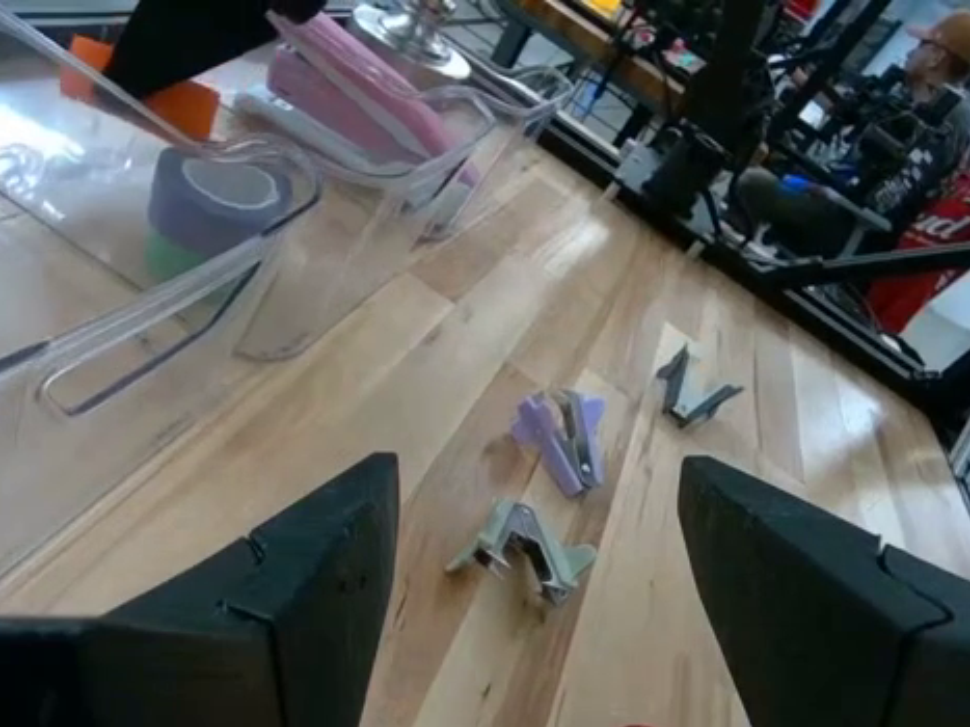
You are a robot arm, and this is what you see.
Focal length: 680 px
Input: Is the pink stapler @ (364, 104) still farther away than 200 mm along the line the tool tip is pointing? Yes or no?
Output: yes
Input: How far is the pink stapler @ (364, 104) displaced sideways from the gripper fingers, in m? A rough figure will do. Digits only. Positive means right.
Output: -0.09
